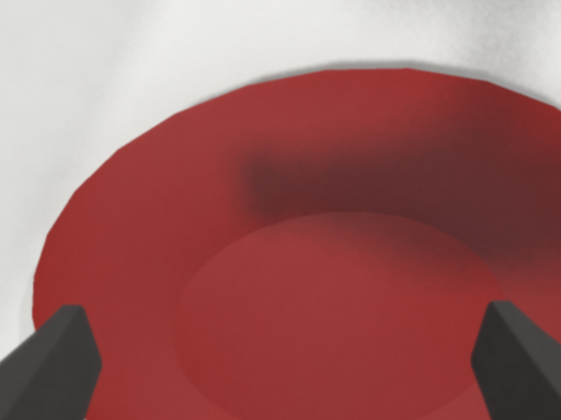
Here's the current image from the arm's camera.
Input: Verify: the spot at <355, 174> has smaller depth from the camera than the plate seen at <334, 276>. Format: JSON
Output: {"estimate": true}
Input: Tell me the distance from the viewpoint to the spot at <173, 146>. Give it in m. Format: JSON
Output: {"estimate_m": 0.144}
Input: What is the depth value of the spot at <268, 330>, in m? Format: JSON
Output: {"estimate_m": 0.205}
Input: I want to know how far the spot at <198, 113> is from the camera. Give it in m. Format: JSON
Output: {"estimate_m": 0.137}
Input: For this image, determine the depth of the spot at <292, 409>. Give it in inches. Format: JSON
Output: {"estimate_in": 9.4}
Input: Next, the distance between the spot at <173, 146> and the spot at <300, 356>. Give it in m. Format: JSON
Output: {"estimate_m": 0.123}
